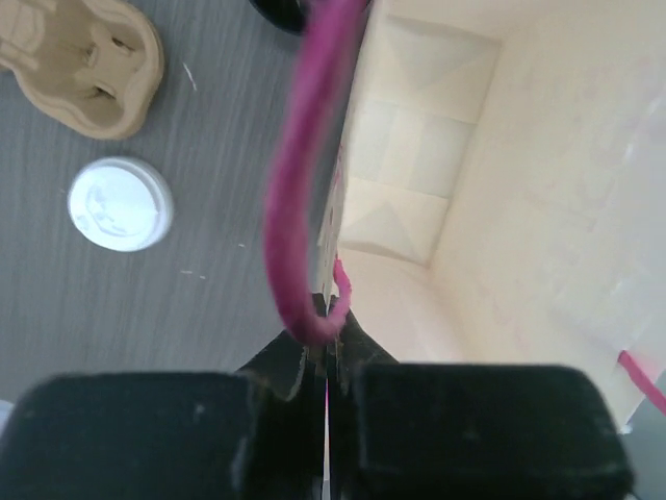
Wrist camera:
Does the round white plastic cup lid seen at [121, 203] fit in 1.8 in of space side to side? (yes/no)
no

The round white plastic cup lid seen at [121, 203] is how far from the camera? In inches, please. Number only.
14.7

